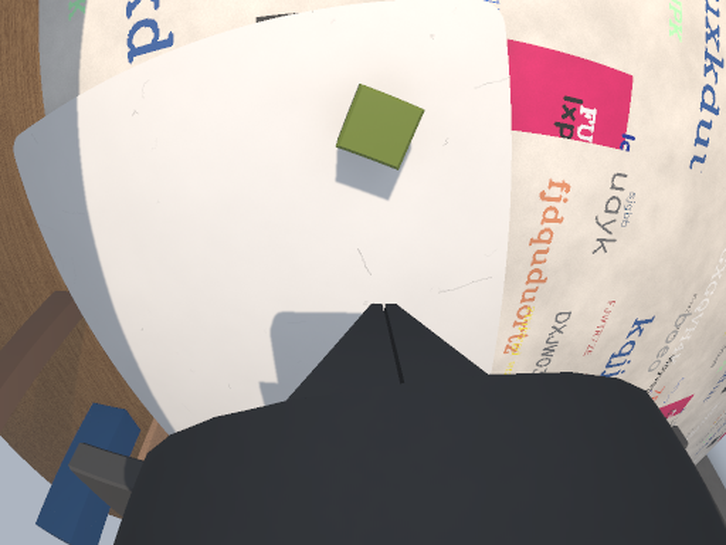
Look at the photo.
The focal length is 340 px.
Prompt: How far does the camera sit from the block at column 379, row 127?
Response: Approximately 112 mm.

Prompt: How far does the camera sit from the point at column 102, row 112?
Response: Approximately 120 mm.

Prompt: How far does the camera sit from the point at column 65, row 373?
Response: Approximately 1370 mm.

Prompt: How far does the camera sit from the point at column 34, row 303?
Response: Approximately 1115 mm.

Prompt: How far does the camera sit from the point at column 539, row 37?
Response: Approximately 113 mm.

Prompt: How far does the camera sit from the point at column 53, row 325?
Response: Approximately 903 mm.

